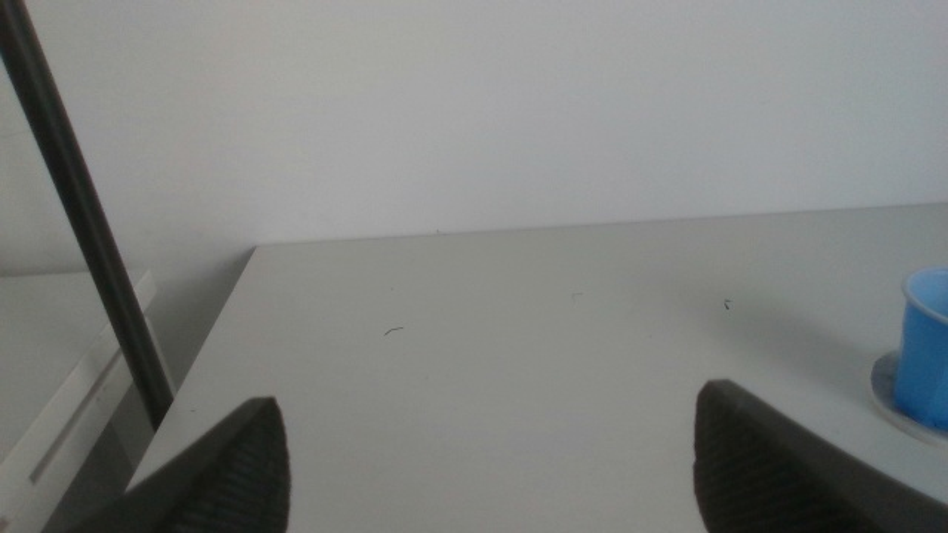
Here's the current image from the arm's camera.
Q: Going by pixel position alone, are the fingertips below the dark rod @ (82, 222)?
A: yes
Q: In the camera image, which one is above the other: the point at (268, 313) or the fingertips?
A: the point at (268, 313)
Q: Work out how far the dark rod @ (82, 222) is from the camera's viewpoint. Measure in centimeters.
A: 37.6 cm
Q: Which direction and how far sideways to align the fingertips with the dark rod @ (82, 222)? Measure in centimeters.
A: left by 22.2 cm
